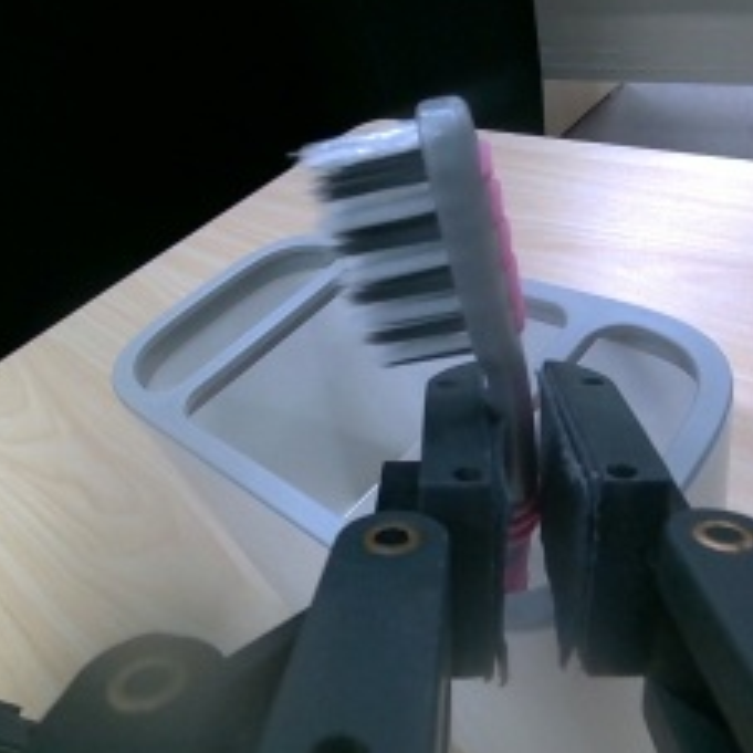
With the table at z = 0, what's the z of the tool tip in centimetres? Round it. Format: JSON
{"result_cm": 13}
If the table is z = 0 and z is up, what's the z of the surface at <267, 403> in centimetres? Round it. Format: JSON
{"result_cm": 9}
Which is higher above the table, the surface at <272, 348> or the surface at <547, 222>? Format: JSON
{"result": "surface at <272, 348>"}
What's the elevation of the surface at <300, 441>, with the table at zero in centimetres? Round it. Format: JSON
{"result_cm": 7}
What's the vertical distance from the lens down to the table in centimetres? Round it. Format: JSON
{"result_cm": 21}
